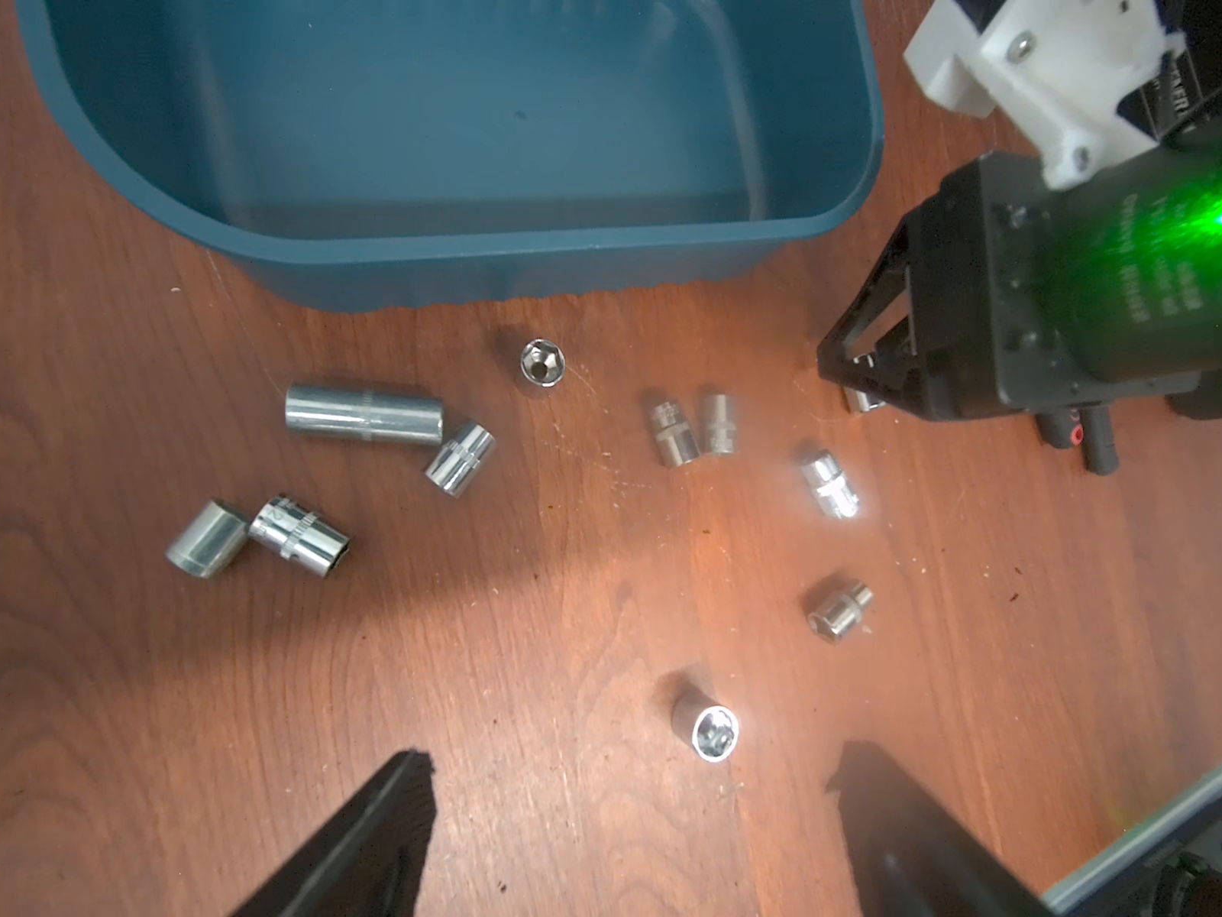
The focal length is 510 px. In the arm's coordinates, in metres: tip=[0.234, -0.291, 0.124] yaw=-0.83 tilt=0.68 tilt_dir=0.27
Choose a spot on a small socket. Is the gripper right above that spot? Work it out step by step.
Small socket: at (287, 526)
Spot straight below the gripper: (543, 639)
Offset right in the picture ≈ -0.085 m
Offset up in the picture ≈ 0.041 m
Picture right, in the arm's axes = (cos(yaw), sin(yaw)) = (cos(-0.83), sin(-0.83)) = (0.675, -0.738)
Picture up, in the arm's axes = (-sin(yaw), cos(yaw)) = (0.738, 0.675)
Move = offset right × picture right + offset up × picture up = -0.085 × (0.675, -0.738) + 0.041 × (0.738, 0.675) = (-0.027, 0.090) m
New position = tip + move = (0.234, -0.291) + (-0.027, 0.090) = (0.207, -0.201) m
Length of the move = √((-0.027)² + 0.090²) = 0.094 m
Lined up (within 0.02 m)? 0.094 ≥ 0.02, so no
